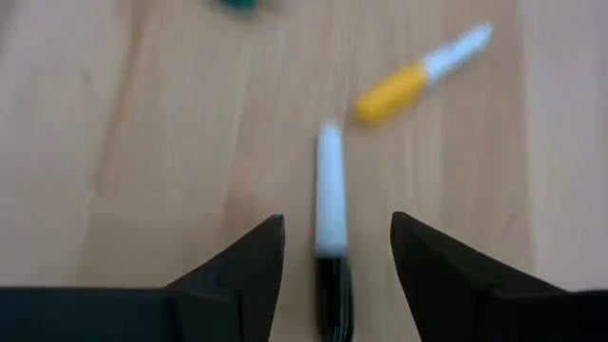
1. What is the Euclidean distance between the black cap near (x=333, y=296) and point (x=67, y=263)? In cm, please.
About 10.0 cm.
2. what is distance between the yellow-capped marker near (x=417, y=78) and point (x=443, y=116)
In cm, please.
About 2.6 cm.
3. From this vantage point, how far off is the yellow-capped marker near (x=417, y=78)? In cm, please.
About 14.7 cm.
